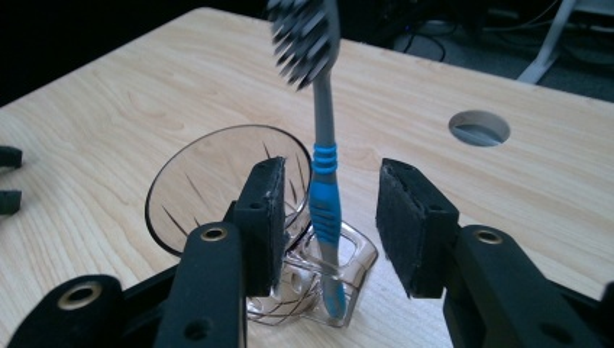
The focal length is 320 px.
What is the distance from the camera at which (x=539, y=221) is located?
0.213 metres

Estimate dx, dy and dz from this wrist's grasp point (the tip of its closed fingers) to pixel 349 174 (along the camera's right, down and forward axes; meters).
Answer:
(0.028, -0.006, 0.154)

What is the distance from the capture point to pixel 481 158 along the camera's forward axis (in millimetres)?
257

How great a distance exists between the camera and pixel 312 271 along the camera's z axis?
13.0 centimetres

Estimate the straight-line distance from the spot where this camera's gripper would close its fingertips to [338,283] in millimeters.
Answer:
41

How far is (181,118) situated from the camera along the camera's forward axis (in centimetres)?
36.1

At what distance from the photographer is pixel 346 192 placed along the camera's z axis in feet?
0.834

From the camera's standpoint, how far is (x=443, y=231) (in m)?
0.074

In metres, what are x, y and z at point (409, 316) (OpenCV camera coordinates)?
(0.061, 0.085, 0.186)

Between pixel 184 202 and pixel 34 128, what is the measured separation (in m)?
0.376

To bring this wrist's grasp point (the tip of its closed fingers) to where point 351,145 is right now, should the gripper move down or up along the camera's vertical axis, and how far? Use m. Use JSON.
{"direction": "up", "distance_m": 0.032}

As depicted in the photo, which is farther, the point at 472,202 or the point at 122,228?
the point at 122,228

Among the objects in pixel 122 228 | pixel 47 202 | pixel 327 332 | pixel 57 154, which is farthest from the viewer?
pixel 57 154

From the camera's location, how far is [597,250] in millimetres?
195

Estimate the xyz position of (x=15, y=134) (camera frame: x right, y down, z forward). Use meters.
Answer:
(-0.368, -0.050, 0.396)

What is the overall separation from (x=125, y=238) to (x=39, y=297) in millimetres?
68

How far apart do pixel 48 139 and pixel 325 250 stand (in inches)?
16.10

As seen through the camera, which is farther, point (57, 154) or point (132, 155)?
point (57, 154)

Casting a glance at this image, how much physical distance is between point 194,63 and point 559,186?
442 millimetres

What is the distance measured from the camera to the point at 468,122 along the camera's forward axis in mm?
302

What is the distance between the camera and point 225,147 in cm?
16.9

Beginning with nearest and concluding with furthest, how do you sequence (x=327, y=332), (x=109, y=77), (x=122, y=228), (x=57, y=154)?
(x=327, y=332), (x=122, y=228), (x=57, y=154), (x=109, y=77)

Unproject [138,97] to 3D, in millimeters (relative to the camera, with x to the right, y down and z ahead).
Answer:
(-219, -99, 408)

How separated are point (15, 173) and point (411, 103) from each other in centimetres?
43.0

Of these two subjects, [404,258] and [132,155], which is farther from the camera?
[132,155]

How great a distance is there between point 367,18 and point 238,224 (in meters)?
1.672

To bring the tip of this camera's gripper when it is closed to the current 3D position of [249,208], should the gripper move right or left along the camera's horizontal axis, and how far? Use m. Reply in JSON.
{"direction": "left", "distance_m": 0.022}
